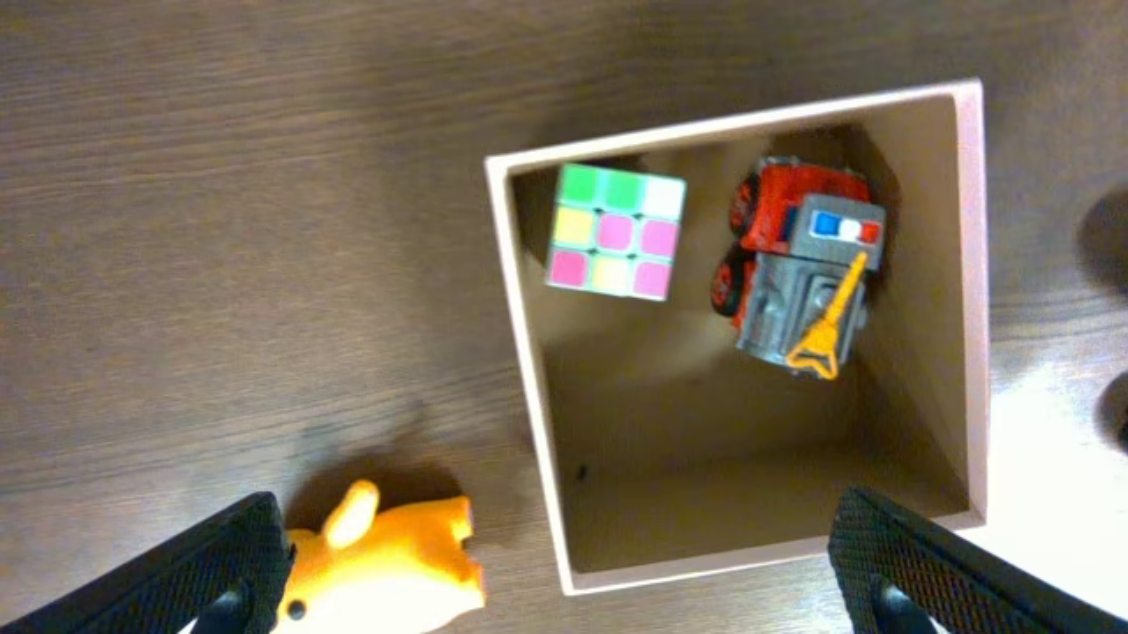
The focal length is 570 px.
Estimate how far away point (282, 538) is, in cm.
9.3
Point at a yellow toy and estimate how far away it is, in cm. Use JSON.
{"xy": [385, 578], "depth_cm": 29.5}
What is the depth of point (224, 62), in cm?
30.4
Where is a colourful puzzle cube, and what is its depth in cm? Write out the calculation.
Pixel: (617, 219)
Edge pixels: (554, 224), (676, 241)
Span in pixels = √((676 − 554)² + (241 − 224)²) = 123 px
Actual span ≈ 5.7 cm
Depth = focal length × actual span / span in pixels = 570 × 5.7 / 123 = 26.4 cm
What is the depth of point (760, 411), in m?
0.34
